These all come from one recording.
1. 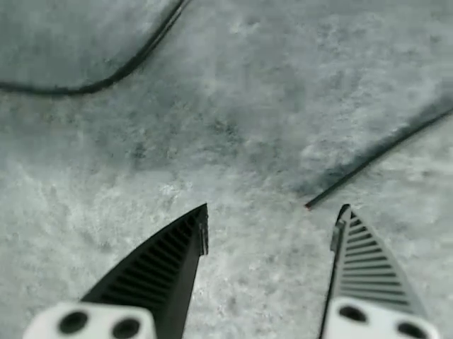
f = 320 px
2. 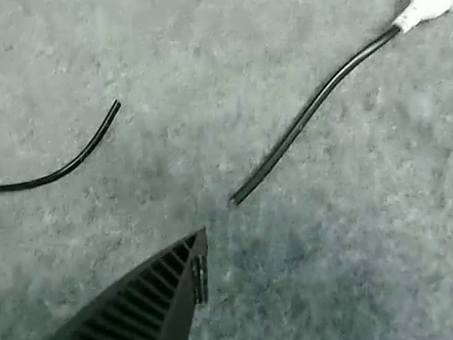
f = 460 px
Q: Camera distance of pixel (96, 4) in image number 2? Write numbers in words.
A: thirty-two centimetres
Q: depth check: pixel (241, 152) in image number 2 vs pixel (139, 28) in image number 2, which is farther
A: pixel (139, 28) in image number 2
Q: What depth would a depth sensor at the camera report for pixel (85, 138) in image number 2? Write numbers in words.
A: twenty-seven centimetres
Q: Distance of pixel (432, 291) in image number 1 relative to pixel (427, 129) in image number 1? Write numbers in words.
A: eight centimetres
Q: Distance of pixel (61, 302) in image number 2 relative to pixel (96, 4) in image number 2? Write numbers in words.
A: twenty-one centimetres
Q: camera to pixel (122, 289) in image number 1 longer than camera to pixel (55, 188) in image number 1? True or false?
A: false
